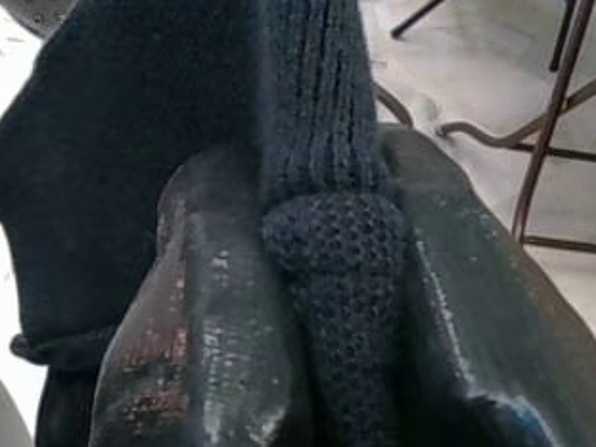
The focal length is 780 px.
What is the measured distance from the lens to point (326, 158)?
0.07 metres

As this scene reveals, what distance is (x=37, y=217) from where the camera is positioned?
0.491 ft

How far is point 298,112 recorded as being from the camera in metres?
0.07

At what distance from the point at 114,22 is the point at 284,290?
2.76 inches

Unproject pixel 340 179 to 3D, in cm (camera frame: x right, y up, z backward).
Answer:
(0.4, 0.4, -6.8)

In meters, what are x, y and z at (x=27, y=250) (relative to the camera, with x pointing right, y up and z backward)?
(-0.056, -0.006, -0.157)

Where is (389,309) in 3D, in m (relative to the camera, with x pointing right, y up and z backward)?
(0.007, -0.007, -0.063)

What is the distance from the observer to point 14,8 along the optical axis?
0.31 metres

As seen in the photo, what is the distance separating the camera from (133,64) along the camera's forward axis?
120 millimetres

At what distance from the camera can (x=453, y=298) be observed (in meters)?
0.06

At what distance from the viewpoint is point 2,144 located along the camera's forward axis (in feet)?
0.47

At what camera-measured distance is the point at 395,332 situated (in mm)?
63

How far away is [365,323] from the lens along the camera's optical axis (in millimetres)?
62
